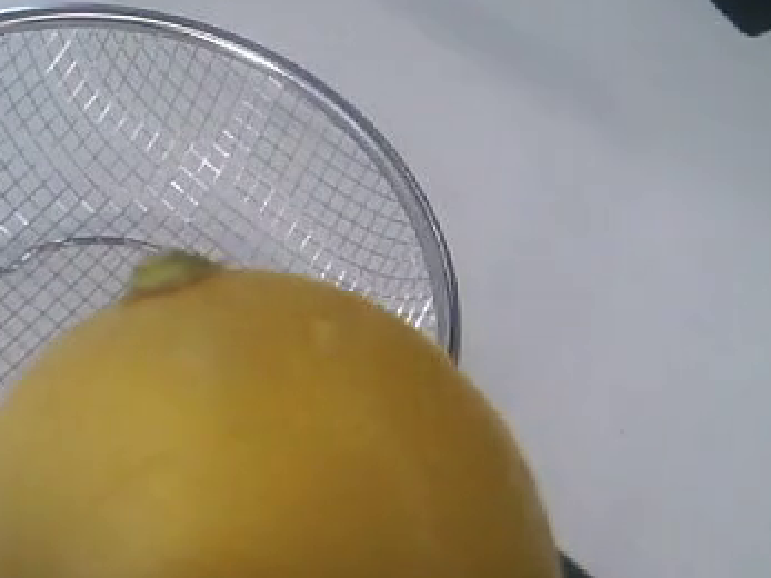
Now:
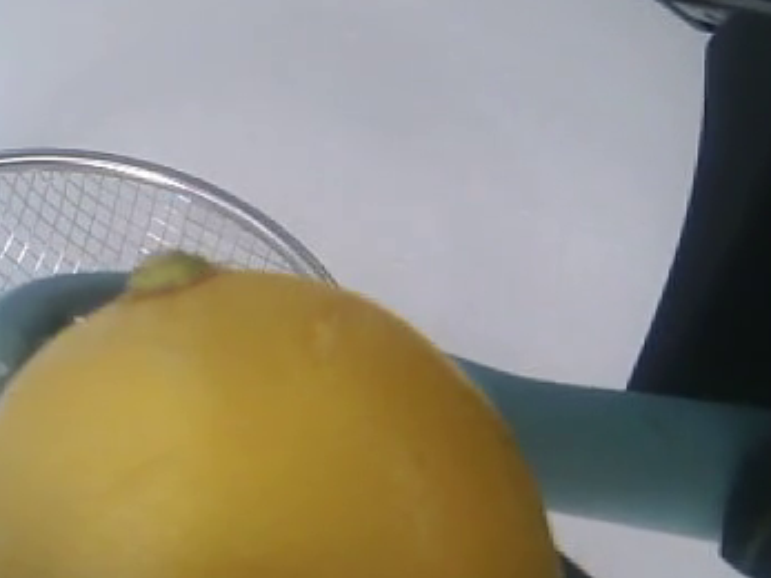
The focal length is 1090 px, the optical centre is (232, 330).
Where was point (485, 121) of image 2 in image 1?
[594, 51]
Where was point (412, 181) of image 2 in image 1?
[509, 102]
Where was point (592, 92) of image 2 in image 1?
[710, 37]
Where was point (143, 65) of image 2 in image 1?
out of view
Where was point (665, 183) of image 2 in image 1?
out of view
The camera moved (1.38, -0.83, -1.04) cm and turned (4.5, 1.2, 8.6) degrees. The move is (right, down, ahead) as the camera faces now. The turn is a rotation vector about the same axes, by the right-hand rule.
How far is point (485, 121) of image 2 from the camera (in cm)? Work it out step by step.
In image 1: (594, 51)
Lens distortion: small
Without the rotation = (594, 51) rotated by (-4.5, -1.2, -8.6) degrees = (524, 94)
Shift in x = 524 - 485 = 39 px
Pixels from centre = 524 - 232 = 292 px
Depth = (focal length * move right - pixels from centre * move ahead) / shift = (1090 * 1.38 - 292 * (-1.04)) / 39 = (1504.2 - (-303.68)) / 39 = 1807.88 / 39 = 46.4 cm
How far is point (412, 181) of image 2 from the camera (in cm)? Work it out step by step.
In image 1: (509, 102)
Lens distortion: small
Without the rotation = (509, 102) rotated by (-4.5, -1.2, -8.6) degrees = (451, 154)
Shift in x = 451 - 412 = 39 px
Pixels from centre = 451 - 232 = 219 px
Depth = (focal length * move right - pixels from centre * move ahead) / shift = (1090 * 1.38 - 219 * (-1.04)) / 39 = (1504.2 - (-227.76)) / 39 = 1731.96 / 39 = 44.4 cm
